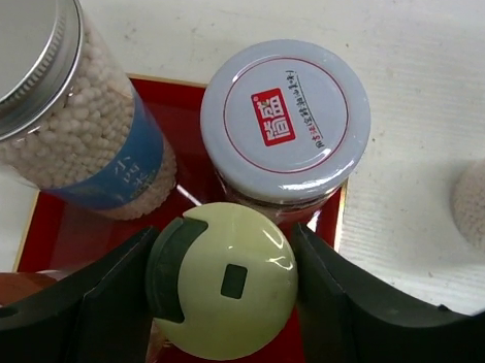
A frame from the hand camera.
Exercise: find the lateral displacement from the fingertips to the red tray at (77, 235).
89 millimeters left to line up with the red tray at (77, 235).
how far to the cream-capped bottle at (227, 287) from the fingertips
About 32 millimeters.
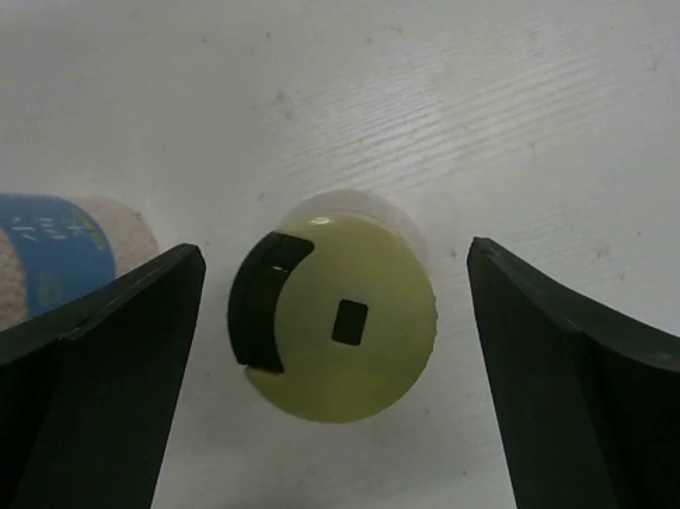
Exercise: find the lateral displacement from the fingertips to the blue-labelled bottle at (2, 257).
82 millimeters left to line up with the blue-labelled bottle at (2, 257).
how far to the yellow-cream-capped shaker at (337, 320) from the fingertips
About 31 millimeters.
